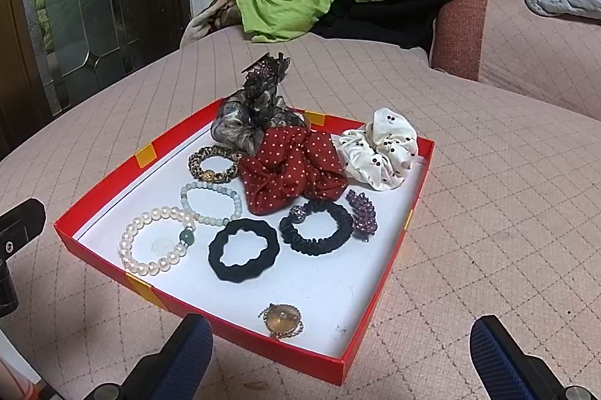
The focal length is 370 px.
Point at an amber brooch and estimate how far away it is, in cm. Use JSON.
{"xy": [282, 320], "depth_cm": 22.0}
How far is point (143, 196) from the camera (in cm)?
31.3
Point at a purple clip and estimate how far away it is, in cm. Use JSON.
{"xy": [362, 212], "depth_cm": 30.0}
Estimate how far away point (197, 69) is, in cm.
60.8
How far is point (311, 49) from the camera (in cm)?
66.3
